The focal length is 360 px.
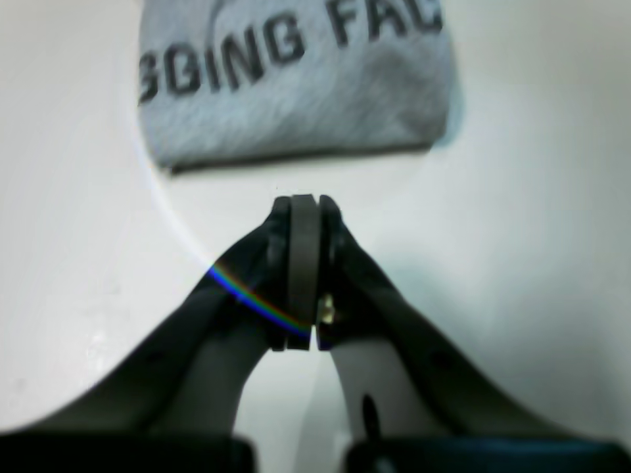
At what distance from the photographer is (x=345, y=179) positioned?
0.232 m

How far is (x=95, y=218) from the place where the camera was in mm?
207

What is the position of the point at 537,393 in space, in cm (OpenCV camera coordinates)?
(12.1, 8.5, 19.5)

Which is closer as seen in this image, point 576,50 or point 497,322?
point 497,322

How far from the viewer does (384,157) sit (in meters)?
0.238

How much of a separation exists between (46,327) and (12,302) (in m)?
0.025

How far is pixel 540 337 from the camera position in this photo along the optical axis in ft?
0.679

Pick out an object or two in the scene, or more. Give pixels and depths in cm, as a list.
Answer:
- T-shirt (299, 85): 21.3 cm

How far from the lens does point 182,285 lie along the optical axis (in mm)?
203

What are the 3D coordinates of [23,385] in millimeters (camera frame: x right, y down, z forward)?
(-153, 78, 180)

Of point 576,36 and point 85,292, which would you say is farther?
point 576,36

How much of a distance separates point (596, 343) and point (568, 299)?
0.028m

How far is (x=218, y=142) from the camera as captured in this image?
0.216 m

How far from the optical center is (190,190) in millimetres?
221

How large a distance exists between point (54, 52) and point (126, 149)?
100 mm

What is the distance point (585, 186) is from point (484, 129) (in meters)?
0.077

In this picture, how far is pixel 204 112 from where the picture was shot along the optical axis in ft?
0.710
